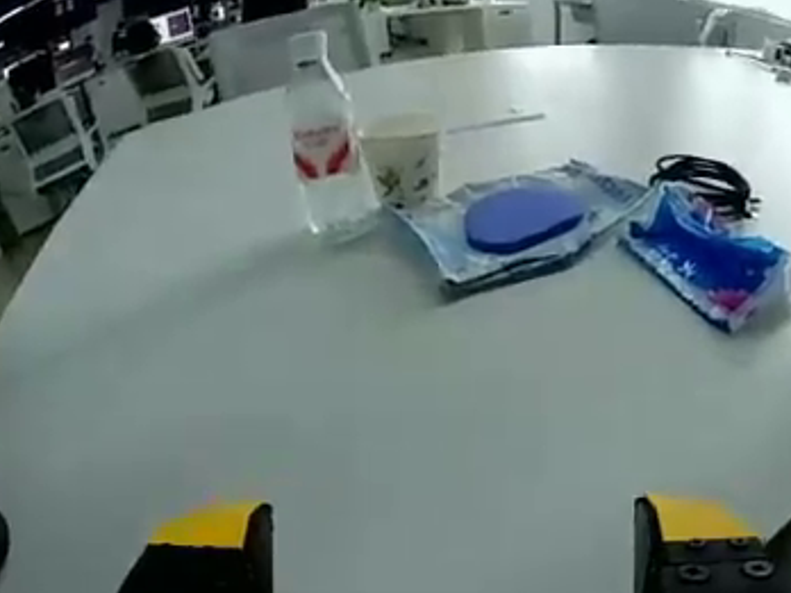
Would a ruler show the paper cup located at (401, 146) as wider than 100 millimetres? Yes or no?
no
